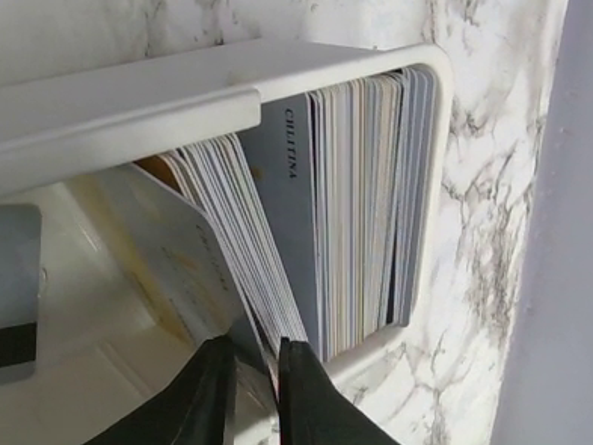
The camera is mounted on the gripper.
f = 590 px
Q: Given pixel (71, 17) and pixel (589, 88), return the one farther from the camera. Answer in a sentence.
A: Pixel (589, 88) is the farther one.
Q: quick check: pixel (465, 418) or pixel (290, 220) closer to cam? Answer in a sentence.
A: Pixel (290, 220) is the nearer one.
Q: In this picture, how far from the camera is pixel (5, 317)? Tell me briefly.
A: 15.6 cm or so.
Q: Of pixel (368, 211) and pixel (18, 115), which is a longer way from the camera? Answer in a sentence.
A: I think pixel (368, 211).
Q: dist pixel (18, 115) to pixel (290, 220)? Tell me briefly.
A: Roughly 6.9 cm in a straight line.
